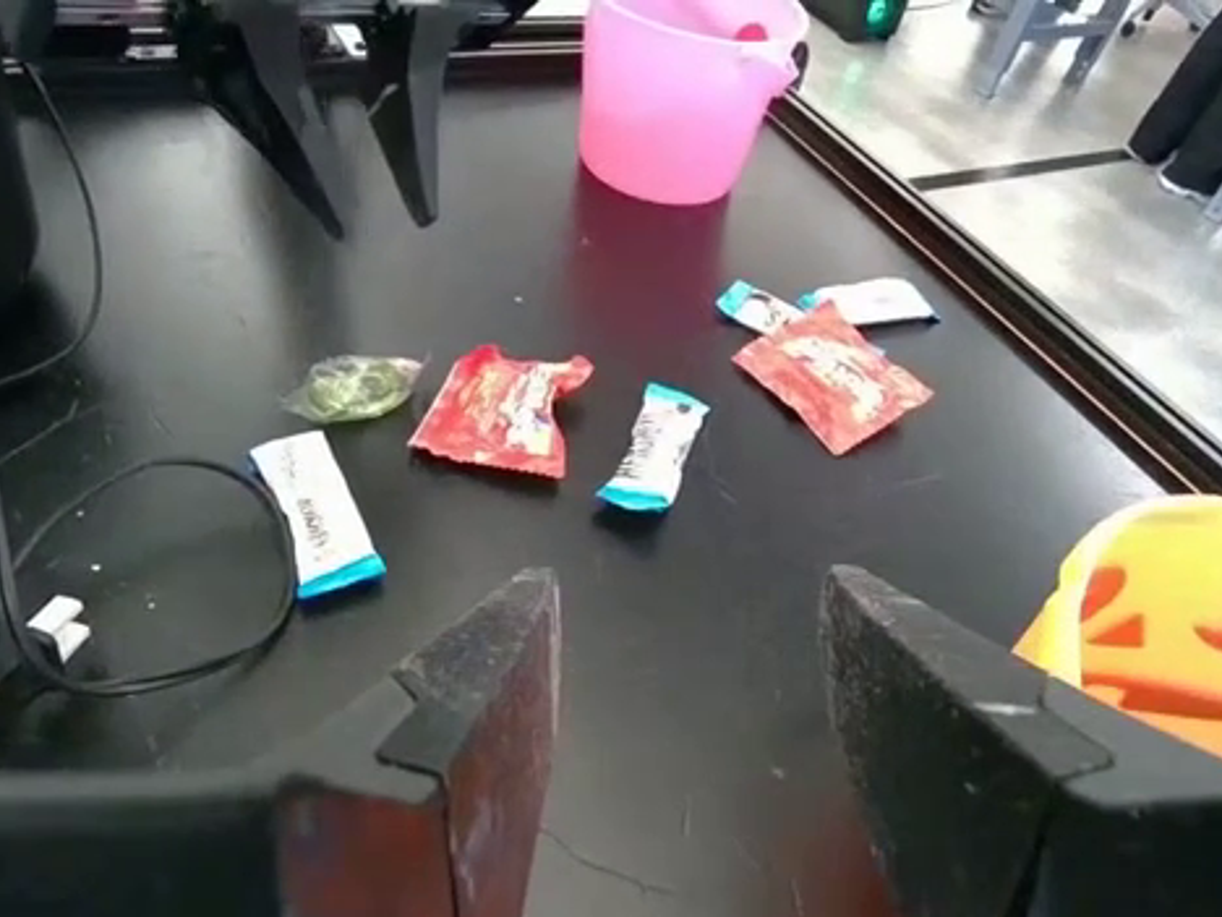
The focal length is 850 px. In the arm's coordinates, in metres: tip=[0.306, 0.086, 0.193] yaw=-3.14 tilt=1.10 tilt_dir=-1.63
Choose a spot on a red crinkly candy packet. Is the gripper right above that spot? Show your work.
Red crinkly candy packet: pixel (486, 427)
Going straight down, the gripper lands: below the image
Gap right in the image ≈ -0.049 m
Gap up in the image ≈ 0.216 m
Image right, in the arm's axes = (cos(yaw), sin(yaw)) = (cos(-3.14), sin(-3.14)) = (-1.000, -0.002)
Image up, in the arm's axes = (-sin(yaw), cos(yaw)) = (0.002, -1.000)
Move = gap right × image right + gap up × image up = -0.049 × (-1.000, -0.002) + 0.216 × (0.002, -1.000) = (0.049, -0.216) m
Goal = tip + move = (0.306, 0.086) + (0.049, -0.216) = (0.355, -0.130) m
Distance to move = √(0.049² + (-0.216)²) = 0.221 m
Lined up (within 0.02 m)? 0.221 ≥ 0.02, so no
